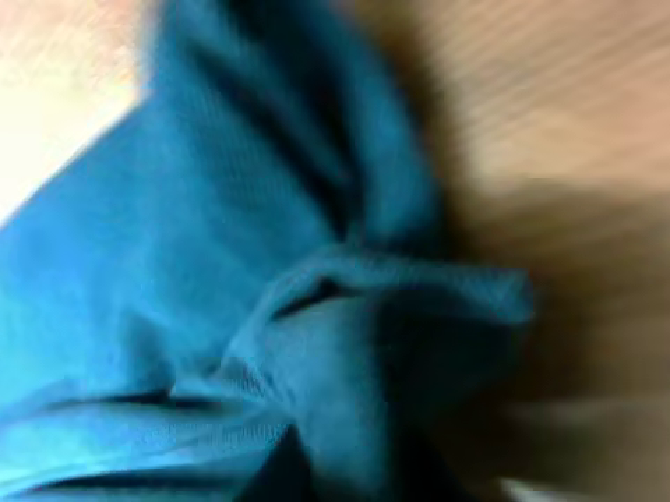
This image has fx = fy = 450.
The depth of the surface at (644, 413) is 7 cm.
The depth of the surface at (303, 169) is 9 cm.
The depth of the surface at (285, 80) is 9 cm.
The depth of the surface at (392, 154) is 8 cm.
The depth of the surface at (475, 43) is 7 cm.
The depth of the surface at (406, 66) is 8 cm.
